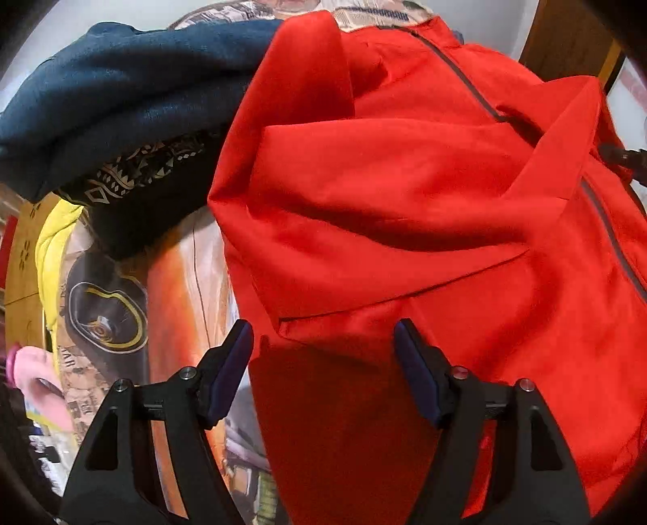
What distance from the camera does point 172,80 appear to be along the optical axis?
0.301ft

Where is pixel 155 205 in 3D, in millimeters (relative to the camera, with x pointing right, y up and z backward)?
(-151, 49, -181)

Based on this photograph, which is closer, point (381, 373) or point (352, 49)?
point (381, 373)

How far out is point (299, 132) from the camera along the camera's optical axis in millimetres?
130

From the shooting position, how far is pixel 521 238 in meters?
0.115

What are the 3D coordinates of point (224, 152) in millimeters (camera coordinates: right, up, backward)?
(-61, 66, -134)

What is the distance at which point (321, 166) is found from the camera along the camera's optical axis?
13.0 cm

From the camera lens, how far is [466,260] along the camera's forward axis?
0.119m

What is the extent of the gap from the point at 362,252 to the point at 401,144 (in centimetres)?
7.3

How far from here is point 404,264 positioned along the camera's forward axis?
4.84 inches

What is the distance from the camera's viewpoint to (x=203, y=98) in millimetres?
112

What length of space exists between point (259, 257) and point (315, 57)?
0.444 ft

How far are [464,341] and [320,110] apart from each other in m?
0.172

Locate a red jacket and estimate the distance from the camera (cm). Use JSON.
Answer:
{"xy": [404, 194], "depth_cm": 12.6}

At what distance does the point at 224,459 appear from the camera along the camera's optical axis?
127 millimetres

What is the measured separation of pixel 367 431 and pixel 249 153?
0.560ft

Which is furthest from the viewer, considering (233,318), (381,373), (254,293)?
(233,318)

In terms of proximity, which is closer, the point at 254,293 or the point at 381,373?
the point at 381,373
